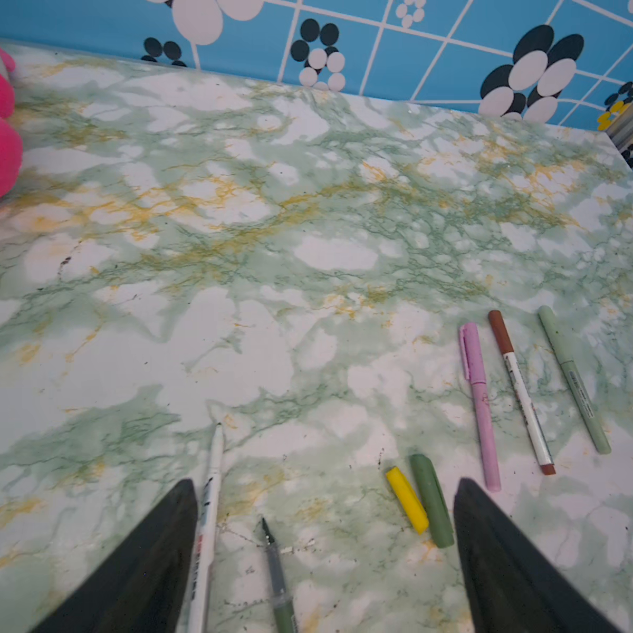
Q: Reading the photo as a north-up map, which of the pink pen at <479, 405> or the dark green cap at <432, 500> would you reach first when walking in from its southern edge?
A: The dark green cap
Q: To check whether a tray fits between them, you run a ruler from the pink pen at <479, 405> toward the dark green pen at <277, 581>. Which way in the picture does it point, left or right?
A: Left
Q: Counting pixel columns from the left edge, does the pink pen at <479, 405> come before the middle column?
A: No
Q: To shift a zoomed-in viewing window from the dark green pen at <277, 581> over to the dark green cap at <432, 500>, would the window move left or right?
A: Right
